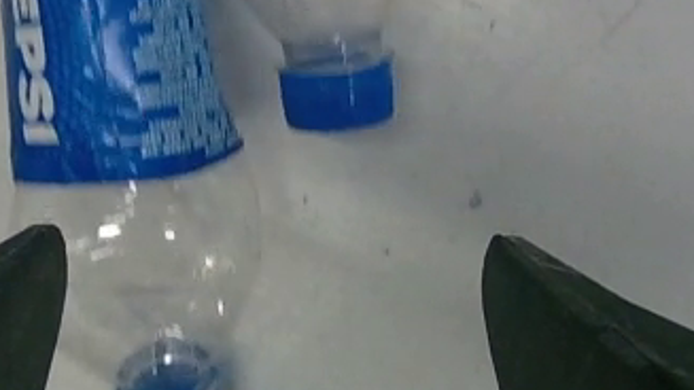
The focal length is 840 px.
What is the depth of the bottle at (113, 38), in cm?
21.0
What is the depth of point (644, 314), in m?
0.10
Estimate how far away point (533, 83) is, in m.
0.24
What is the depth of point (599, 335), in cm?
9.5
